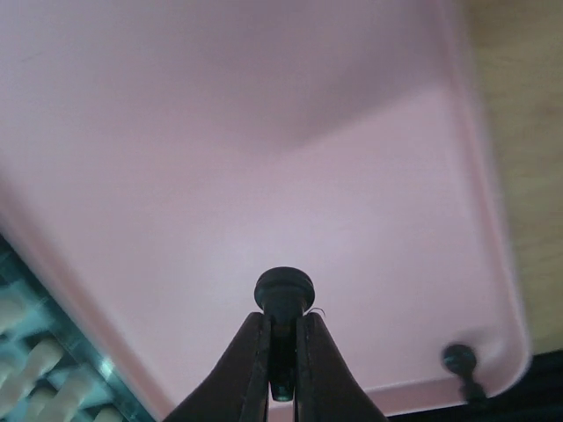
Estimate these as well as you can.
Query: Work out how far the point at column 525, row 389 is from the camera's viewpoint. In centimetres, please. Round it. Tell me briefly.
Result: From the viewpoint of this photo, the point at column 525, row 389 is 20 cm away.
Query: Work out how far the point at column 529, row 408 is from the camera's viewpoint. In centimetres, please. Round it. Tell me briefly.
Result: From the viewpoint of this photo, the point at column 529, row 408 is 20 cm away.
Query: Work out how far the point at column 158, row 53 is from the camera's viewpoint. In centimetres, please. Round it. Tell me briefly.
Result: From the viewpoint of this photo, the point at column 158, row 53 is 14 cm away.
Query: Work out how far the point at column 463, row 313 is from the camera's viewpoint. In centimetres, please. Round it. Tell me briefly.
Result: From the viewpoint of this photo, the point at column 463, row 313 is 18 cm away.
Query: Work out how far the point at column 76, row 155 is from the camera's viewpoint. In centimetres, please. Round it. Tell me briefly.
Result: From the viewpoint of this photo, the point at column 76, row 155 is 17 cm away.
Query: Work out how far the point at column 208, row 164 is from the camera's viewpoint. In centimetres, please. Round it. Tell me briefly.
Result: From the viewpoint of this photo, the point at column 208, row 164 is 16 cm away.
